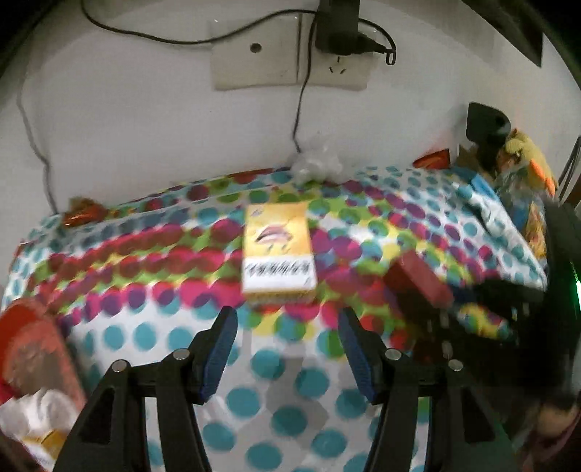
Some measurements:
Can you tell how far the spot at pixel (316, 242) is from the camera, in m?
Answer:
Approximately 0.210 meters.
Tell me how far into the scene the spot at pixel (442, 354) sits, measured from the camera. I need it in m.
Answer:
Approximately 0.109 meters.
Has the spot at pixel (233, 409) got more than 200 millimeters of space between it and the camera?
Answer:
No.
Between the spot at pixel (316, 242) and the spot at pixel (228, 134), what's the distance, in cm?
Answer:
Approximately 15.6 centimeters.
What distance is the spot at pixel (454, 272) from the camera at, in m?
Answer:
Approximately 0.193 meters.
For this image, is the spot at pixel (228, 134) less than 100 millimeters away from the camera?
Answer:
No.
